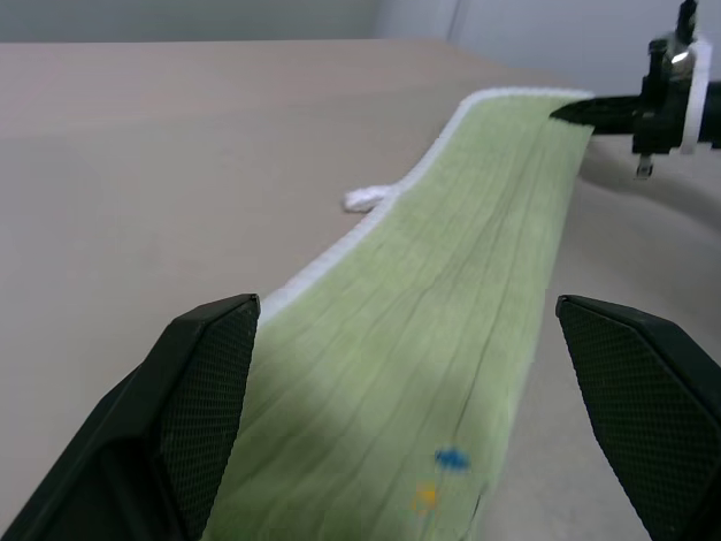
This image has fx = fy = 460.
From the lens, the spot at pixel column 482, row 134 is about 395 mm away.
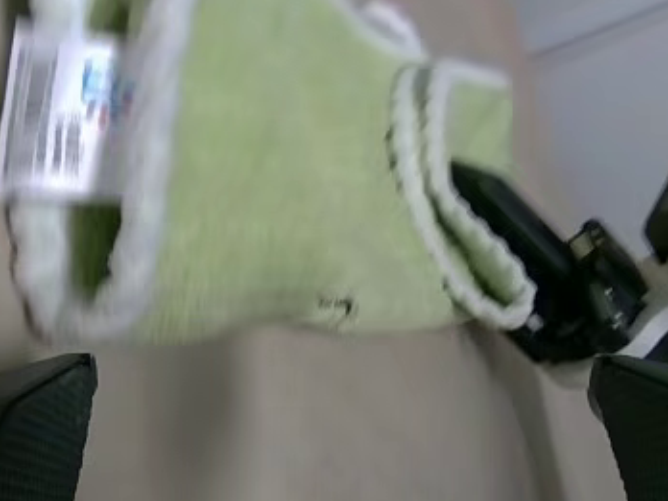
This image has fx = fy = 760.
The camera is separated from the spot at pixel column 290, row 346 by 204 mm.
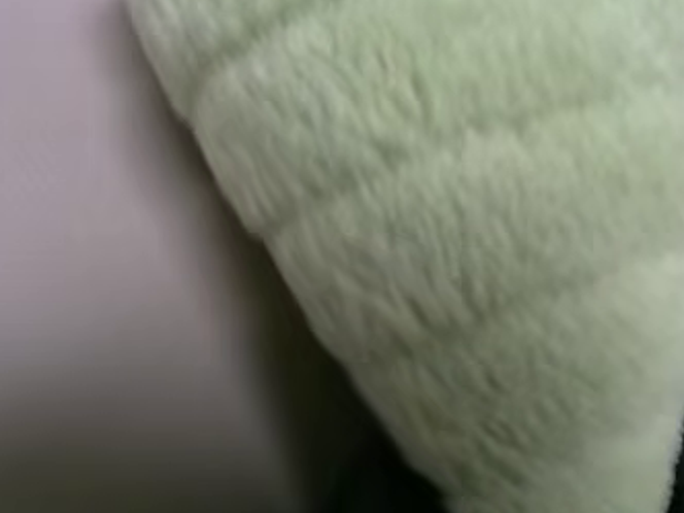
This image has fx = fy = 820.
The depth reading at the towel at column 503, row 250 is 57 mm.
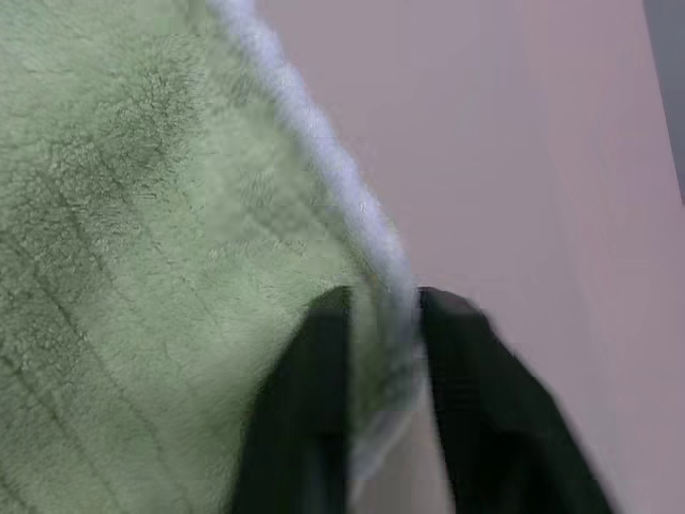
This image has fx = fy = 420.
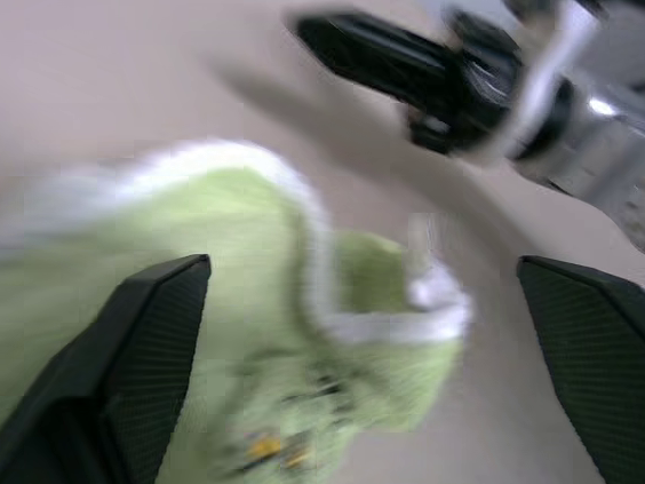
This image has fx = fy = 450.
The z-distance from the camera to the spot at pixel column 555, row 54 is 193 mm.
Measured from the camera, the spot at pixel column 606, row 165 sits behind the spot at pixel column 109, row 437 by 188 mm.
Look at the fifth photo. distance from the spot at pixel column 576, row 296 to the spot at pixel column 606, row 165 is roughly 206 mm
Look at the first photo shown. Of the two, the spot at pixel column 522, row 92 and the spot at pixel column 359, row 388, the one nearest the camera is the spot at pixel column 359, row 388.
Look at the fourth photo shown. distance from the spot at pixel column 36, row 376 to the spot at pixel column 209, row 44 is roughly 74 mm
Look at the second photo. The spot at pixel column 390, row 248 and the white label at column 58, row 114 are 151 mm apart.
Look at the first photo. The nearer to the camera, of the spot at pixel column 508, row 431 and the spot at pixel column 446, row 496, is the spot at pixel column 446, row 496.
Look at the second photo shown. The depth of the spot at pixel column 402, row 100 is 295 mm.
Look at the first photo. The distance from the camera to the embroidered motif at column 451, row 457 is 166 mm.
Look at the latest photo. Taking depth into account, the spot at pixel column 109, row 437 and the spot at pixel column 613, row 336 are 77 mm apart.
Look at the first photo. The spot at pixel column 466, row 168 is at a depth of 348 mm.
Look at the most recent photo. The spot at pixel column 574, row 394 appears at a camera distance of 83 mm.
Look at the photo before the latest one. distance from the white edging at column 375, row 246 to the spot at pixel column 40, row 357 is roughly 69 mm
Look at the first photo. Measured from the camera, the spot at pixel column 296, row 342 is 194 mm away.
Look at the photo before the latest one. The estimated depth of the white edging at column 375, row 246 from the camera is 98 mm.
